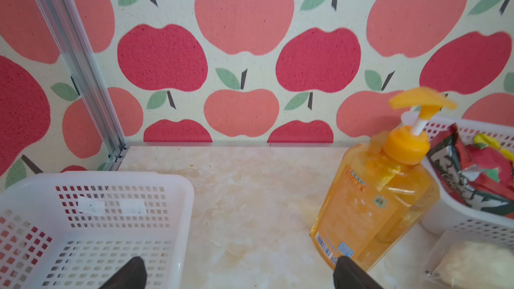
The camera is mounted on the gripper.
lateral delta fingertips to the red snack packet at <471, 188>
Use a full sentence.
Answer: The lateral shift required before the jaws line up with the red snack packet at <471, 188> is 332 mm right.
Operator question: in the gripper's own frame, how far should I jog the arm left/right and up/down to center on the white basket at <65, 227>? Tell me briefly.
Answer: Shift 283 mm left and 172 mm down.
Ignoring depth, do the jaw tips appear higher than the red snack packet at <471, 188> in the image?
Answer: No.
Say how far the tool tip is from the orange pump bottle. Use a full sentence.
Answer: The gap between the jaw tips and the orange pump bottle is about 186 mm.
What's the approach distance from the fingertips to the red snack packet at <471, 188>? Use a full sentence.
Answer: The approach depth from the fingertips to the red snack packet at <471, 188> is about 182 mm.
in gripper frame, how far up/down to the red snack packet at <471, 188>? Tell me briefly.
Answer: Shift 98 mm down.
